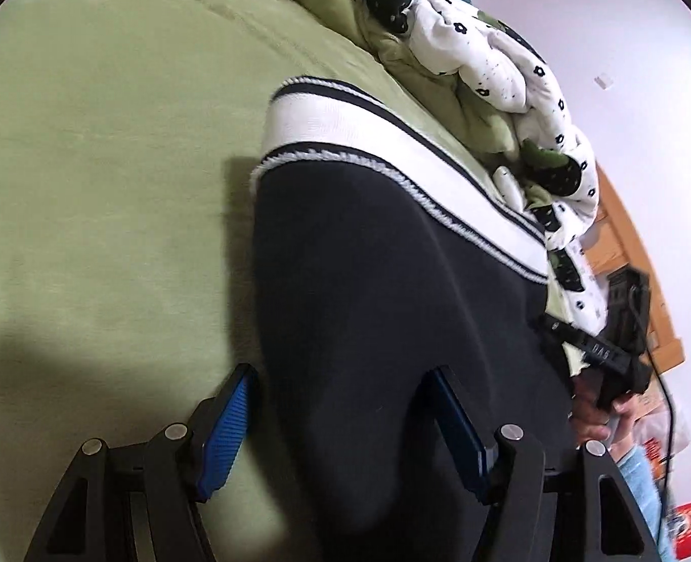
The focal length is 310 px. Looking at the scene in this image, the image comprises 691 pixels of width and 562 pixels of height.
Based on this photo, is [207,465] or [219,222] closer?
[207,465]

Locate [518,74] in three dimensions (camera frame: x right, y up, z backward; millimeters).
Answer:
(344, 414, -446)

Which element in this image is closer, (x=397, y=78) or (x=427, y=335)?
(x=427, y=335)

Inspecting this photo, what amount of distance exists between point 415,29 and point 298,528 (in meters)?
0.640

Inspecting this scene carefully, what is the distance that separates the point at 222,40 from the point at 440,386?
0.290 m

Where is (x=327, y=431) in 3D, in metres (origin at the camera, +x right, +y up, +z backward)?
(-0.006, -0.046, -0.087)

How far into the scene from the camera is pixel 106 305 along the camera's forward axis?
8.0 centimetres

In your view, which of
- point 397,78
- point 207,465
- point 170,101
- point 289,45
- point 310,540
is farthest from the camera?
point 397,78

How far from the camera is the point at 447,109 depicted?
0.540 meters

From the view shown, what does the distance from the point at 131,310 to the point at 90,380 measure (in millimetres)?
28

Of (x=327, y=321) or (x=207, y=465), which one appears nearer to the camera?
(x=207, y=465)

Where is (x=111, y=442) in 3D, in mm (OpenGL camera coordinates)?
(-70, -48, -64)

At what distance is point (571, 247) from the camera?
0.933m

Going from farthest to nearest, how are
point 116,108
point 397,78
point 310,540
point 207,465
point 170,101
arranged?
point 397,78, point 170,101, point 116,108, point 310,540, point 207,465

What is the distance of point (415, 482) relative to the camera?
91mm

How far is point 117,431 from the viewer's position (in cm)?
6.7

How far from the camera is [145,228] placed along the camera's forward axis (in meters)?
0.100

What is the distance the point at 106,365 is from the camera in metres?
0.073

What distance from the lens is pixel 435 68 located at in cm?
45.0

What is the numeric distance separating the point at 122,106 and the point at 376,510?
0.208m

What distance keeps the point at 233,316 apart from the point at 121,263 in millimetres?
48

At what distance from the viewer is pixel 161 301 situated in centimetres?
9.5

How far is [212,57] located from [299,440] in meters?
0.247
